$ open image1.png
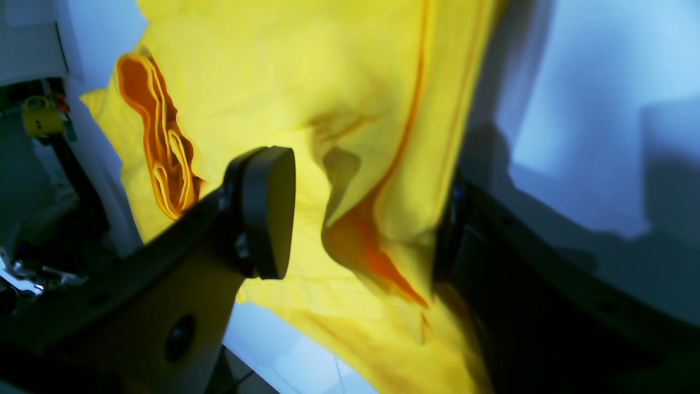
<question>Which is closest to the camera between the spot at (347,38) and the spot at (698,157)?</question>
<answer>spot at (698,157)</answer>
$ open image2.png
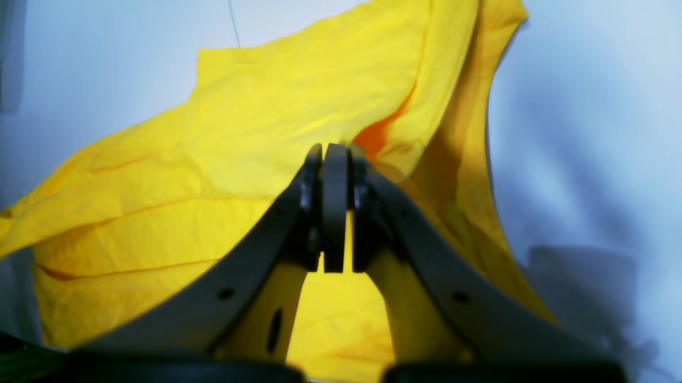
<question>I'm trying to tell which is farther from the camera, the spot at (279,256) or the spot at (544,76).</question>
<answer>spot at (544,76)</answer>
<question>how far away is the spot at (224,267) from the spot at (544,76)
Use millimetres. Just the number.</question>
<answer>194</answer>
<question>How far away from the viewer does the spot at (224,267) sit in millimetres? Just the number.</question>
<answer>65</answer>
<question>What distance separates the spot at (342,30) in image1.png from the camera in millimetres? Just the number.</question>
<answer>107</answer>
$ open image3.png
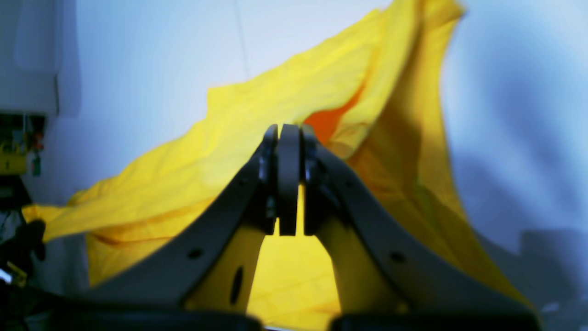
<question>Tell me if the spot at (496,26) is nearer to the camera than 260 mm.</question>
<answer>Yes</answer>
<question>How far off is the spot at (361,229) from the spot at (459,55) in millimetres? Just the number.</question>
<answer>175</answer>
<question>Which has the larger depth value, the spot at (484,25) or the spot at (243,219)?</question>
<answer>spot at (484,25)</answer>
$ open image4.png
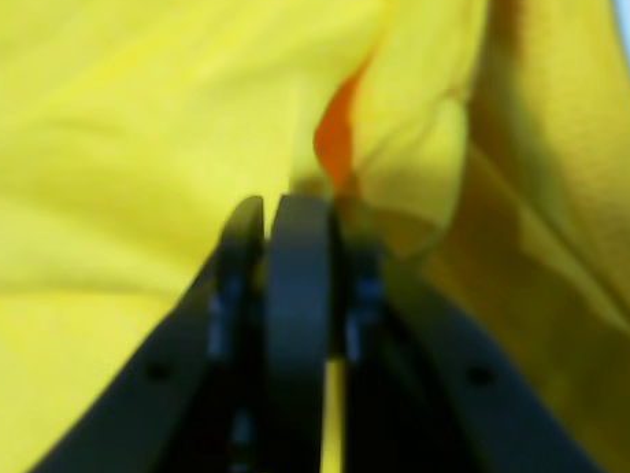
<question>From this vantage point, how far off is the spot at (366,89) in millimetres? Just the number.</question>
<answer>168</answer>
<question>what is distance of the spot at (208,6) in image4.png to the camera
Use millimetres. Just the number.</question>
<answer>186</answer>
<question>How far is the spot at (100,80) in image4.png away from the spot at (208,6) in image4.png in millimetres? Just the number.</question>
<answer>35</answer>
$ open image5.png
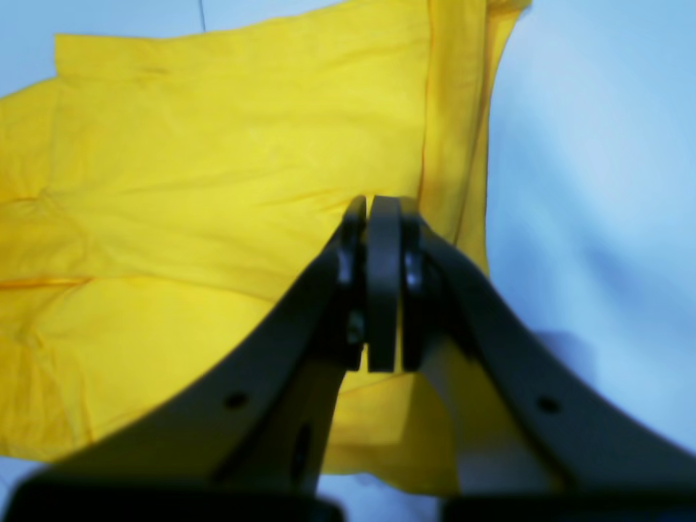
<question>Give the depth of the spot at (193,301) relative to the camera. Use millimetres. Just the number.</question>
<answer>232</answer>
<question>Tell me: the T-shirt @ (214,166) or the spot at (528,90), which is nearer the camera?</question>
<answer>spot at (528,90)</answer>
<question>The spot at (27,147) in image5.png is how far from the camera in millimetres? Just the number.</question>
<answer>255</answer>
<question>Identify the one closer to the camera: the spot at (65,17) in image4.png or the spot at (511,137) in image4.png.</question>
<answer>spot at (511,137) in image4.png</answer>
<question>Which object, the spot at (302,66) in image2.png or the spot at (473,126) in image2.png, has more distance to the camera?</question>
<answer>spot at (302,66) in image2.png</answer>
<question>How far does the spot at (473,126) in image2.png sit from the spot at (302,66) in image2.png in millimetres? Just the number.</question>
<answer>137</answer>
